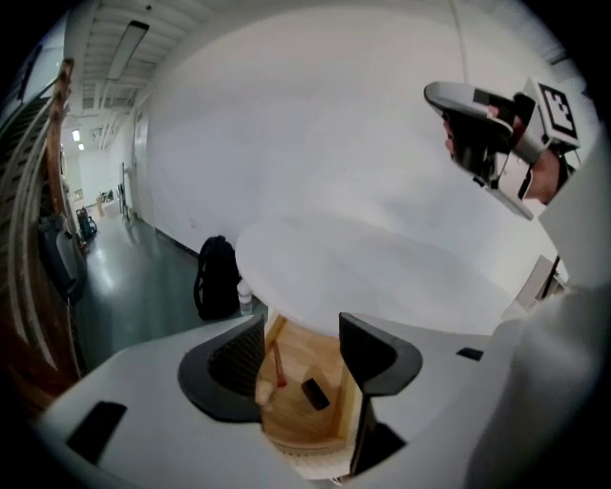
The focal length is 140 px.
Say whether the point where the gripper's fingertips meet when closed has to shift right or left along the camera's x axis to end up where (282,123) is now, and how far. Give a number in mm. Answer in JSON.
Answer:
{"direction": "left", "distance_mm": 109}

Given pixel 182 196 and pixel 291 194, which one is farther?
pixel 182 196

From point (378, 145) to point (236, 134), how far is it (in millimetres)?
796

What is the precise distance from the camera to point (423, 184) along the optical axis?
0.490 metres

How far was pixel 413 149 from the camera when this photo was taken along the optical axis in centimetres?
45.1

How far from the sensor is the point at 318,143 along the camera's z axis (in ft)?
1.937

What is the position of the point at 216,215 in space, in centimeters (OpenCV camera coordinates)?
(-66.3, -23.1, 100.7)

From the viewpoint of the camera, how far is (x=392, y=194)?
55.9 cm

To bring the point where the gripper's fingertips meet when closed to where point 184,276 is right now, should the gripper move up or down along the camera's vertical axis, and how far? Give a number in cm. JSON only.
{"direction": "down", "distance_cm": 25.1}

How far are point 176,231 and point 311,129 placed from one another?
1769 mm

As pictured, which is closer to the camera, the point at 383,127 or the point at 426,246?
the point at 383,127

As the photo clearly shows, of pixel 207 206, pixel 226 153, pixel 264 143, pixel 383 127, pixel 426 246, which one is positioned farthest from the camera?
pixel 207 206

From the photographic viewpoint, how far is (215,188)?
91.6 centimetres

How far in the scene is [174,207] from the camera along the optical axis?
1.229m

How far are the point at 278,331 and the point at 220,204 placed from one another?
3.152ft

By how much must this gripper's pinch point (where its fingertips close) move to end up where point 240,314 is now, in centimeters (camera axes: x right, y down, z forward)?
(-46.4, 46.1, 84.5)

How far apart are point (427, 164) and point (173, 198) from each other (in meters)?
2.039

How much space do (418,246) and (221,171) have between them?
4.054 feet

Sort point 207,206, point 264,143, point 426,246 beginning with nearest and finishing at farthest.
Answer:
point 426,246, point 264,143, point 207,206

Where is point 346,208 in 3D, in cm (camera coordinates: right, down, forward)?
(21.1, -17.6, 66.4)

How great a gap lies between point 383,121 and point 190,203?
4.963 ft

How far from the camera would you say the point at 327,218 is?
2.338 ft

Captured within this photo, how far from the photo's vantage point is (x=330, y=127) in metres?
0.541

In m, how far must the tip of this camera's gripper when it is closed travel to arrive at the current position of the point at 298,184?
0.696

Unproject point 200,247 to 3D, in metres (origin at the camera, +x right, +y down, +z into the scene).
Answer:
(-1.018, 0.027, 1.264)

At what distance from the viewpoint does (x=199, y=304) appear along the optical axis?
902 mm

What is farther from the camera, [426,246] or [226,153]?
[226,153]
